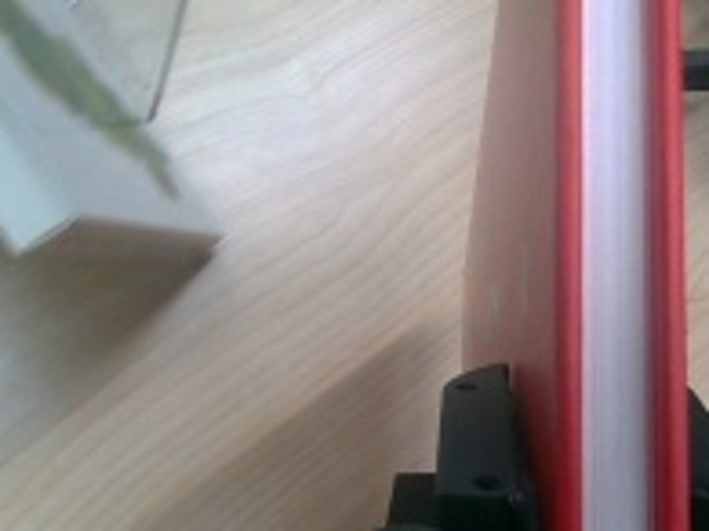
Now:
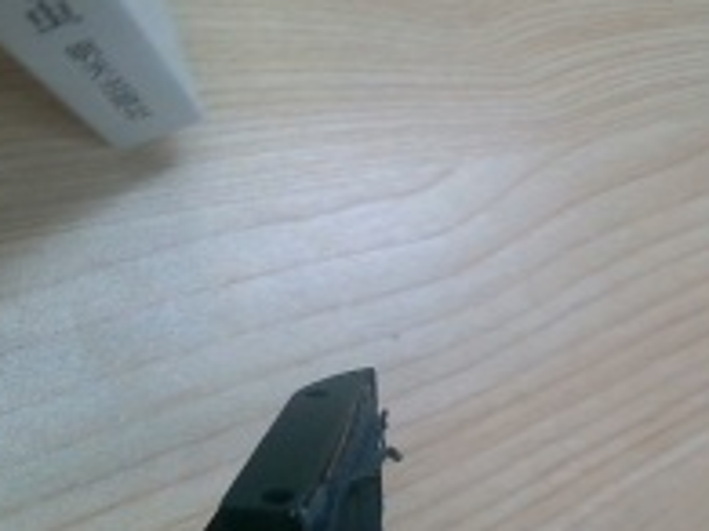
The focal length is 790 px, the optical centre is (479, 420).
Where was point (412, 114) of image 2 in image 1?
[315, 189]
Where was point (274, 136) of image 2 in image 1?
[252, 226]
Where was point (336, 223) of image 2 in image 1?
[291, 261]
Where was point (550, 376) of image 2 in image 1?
[414, 306]
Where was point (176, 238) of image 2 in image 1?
[223, 291]
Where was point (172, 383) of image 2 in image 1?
[239, 357]
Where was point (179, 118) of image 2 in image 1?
[212, 240]
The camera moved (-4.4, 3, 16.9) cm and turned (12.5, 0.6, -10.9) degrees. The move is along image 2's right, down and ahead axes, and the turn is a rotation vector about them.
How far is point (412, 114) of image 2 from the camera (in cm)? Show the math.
In image 1: (315, 189)
Lens distortion: small
Corrected for the turn = (315, 189) rotated by (-12.5, -0.6, 10.9) degrees = (342, 340)
Parallax in y = 340 - 114 = 226 px
Pixels from centre = 340 - 420 = -80 px
Depth = (focal length * move down - pixels from centre * move ahead) / parallax = (790 * 3 - (-80) * 16.9) / 226 = (2370 - (-1352)) / 226 = 3722 / 226 = 16.5 cm
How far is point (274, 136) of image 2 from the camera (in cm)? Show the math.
In image 1: (252, 226)
Lens distortion: small
Corrected for the turn = (252, 226) rotated by (-12.5, -0.6, 10.9) degrees = (274, 362)
Parallax in y = 362 - 136 = 226 px
Pixels from centre = 362 - 420 = -58 px
Depth = (focal length * move down - pixels from centre * move ahead) / parallax = (790 * 3 - (-58) * 16.9) / 226 = (2370 - (-980.2)) / 226 = 3350.2 / 226 = 14.8 cm
